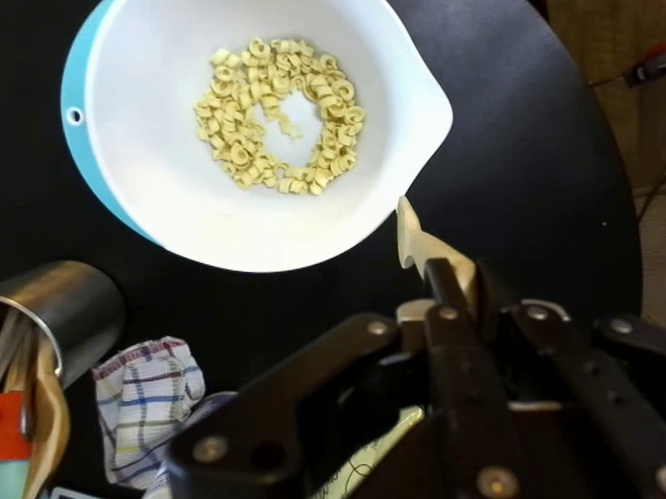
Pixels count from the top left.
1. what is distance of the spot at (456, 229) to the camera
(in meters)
Approx. 0.624 m
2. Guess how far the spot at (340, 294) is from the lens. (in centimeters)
Approx. 64.7 cm
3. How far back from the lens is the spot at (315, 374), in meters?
Approx. 0.105 m
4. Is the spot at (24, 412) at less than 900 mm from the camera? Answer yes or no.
Yes
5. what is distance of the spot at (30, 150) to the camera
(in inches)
Approx. 24.6 in
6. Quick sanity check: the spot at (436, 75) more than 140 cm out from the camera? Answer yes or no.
No
